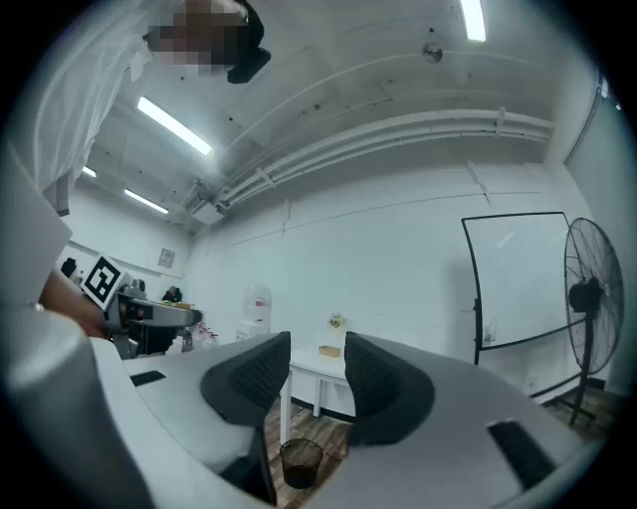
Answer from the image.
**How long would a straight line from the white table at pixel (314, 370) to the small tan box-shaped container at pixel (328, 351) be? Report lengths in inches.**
around 10.7 inches

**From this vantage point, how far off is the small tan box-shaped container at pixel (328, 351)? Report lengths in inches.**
around 39.3 inches

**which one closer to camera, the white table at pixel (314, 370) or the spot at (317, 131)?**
the white table at pixel (314, 370)

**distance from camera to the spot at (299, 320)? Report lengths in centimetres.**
around 156.3 centimetres

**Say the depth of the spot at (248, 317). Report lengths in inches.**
around 64.5 inches

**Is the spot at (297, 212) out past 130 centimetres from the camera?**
yes

